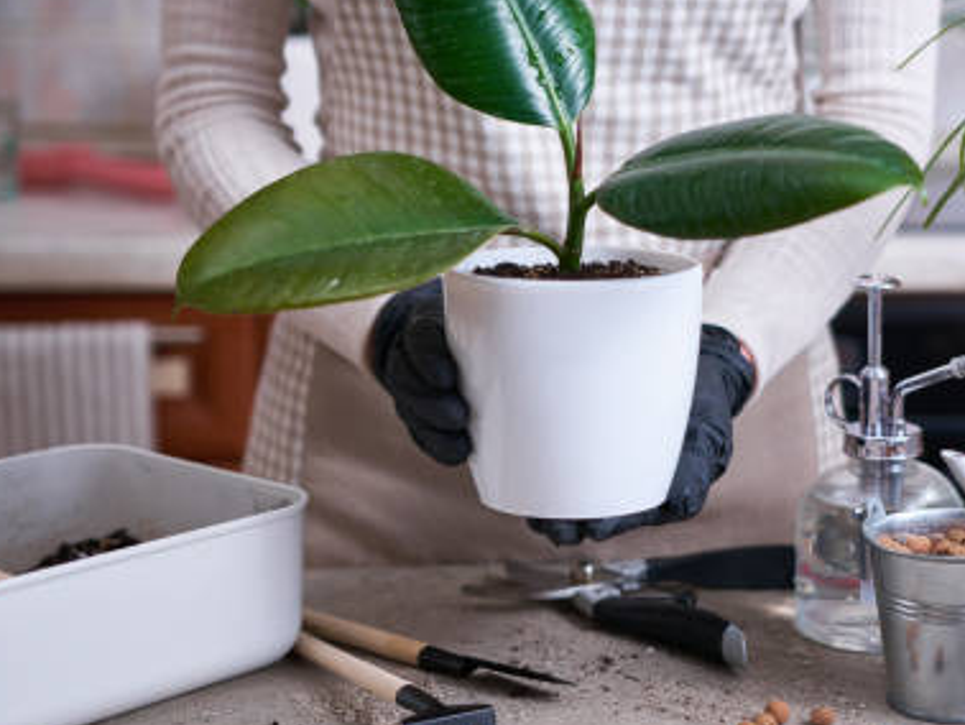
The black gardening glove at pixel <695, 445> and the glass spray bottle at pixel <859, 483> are 0.1 meters apart.
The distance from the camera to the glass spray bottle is 1.4 meters.
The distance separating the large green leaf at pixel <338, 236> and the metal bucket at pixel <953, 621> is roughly 0.4 meters.
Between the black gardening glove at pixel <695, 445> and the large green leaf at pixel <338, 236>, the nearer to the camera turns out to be the large green leaf.
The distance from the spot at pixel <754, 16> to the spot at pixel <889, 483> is 0.5 meters.
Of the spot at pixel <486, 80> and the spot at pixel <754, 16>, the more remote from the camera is the spot at pixel <754, 16>.
